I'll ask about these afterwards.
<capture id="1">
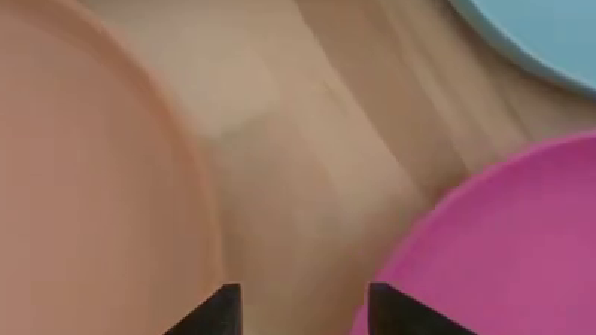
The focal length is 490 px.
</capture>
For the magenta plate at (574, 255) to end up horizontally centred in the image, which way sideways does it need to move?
left
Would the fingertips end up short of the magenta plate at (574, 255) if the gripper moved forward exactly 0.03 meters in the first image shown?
yes
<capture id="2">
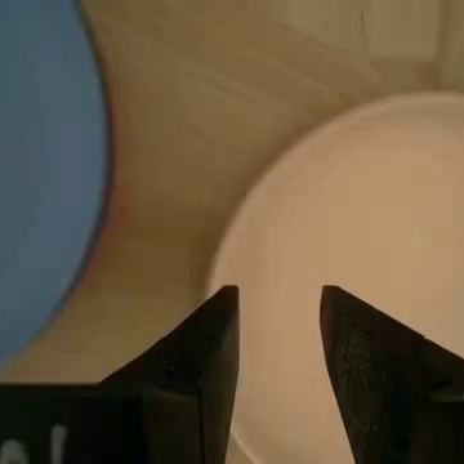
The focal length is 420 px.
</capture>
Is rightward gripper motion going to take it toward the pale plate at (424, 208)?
yes
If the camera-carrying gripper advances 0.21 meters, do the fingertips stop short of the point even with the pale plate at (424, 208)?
no
